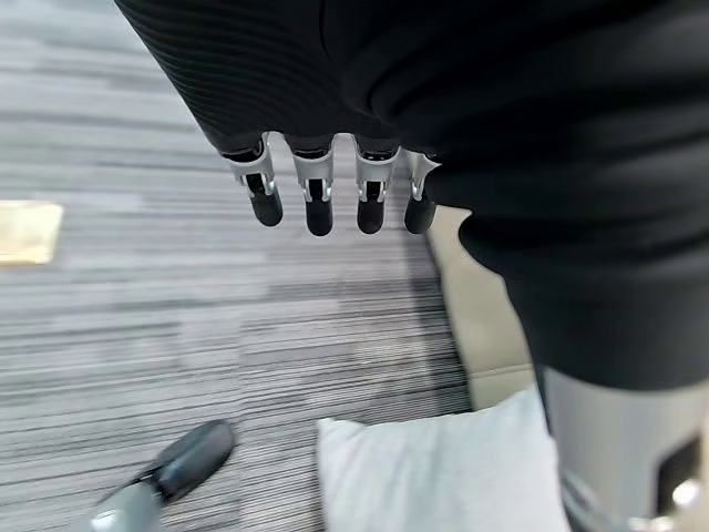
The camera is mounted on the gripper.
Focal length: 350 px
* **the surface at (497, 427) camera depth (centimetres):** 37.7
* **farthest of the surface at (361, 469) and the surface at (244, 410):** surface at (244, 410)
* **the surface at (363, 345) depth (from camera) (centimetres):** 61.1
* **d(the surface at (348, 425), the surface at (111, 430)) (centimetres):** 33.1
